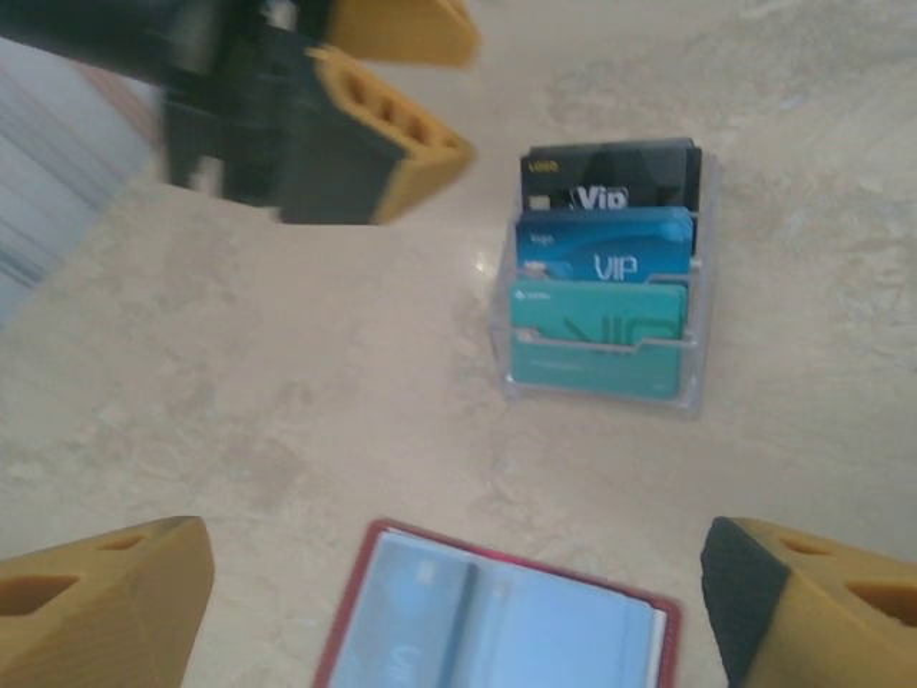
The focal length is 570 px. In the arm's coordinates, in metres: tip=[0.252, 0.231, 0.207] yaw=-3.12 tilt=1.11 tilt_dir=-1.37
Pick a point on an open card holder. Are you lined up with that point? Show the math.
Open card holder: pixel (502, 617)
Where the gripper would land if lowered vertically: (611, 658)
Error right in the picture ≈ -0.047 m
Error up in the picture ≈ 0.018 m
Picture right, in the arm's axes = (cos(yaw), sin(yaw)) = (cos(-3.12), sin(-3.12)) = (-1.000, -0.022)
Picture up, in the arm's axes = (-sin(yaw), cos(yaw)) = (0.022, -1.000)
Move = error right × picture right + error up × picture up = -0.047 × (-1.000, -0.022) + 0.018 × (0.022, -1.000) = (0.047, -0.017) m
New position = tip + move = (0.252, 0.231) + (0.047, -0.017) = (0.299, 0.214) m
Length of the move = √(0.047² + (-0.017)²) = 0.050 m
Lined up (within 0.02 m)? 0.050 ≥ 0.02, so no
